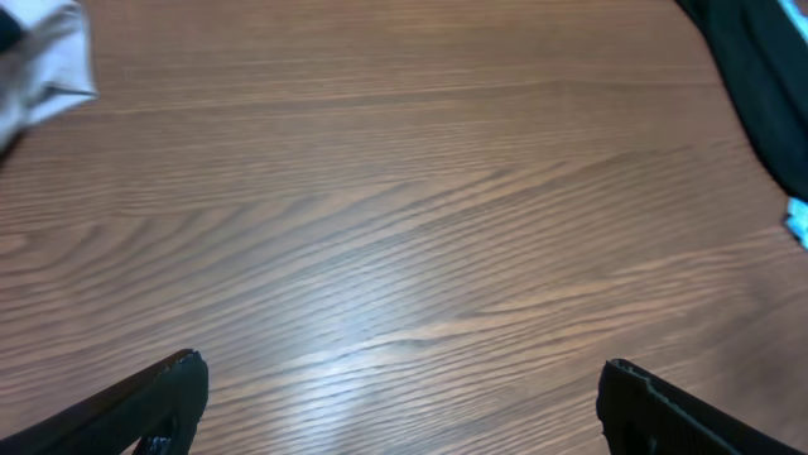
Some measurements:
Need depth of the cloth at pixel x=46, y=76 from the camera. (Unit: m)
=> about 0.28 m
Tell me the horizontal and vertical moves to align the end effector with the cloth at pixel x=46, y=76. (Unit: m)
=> left 0.25 m; up 0.04 m
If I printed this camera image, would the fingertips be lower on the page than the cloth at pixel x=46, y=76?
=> yes
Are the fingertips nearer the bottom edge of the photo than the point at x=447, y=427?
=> no
